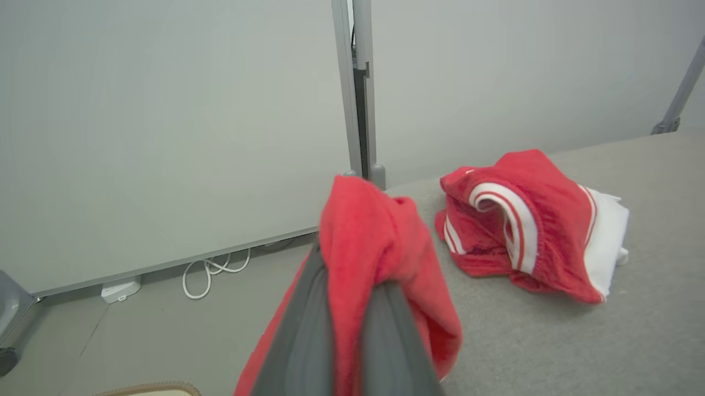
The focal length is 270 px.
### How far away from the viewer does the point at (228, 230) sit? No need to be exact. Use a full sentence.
The camera's distance to the point at (228, 230) comes out to 74 centimeters.

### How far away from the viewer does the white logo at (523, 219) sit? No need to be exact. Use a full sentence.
The camera's distance to the white logo at (523, 219) comes out to 21 centimeters.

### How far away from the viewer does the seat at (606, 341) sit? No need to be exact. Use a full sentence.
The camera's distance to the seat at (606, 341) comes out to 20 centimeters.

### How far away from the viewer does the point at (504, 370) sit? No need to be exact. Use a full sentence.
The camera's distance to the point at (504, 370) comes out to 20 centimeters.

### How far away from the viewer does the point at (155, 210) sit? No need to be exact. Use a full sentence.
The camera's distance to the point at (155, 210) comes out to 65 centimeters.

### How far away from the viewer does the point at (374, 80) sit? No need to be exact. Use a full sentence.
The camera's distance to the point at (374, 80) comes out to 61 centimeters.

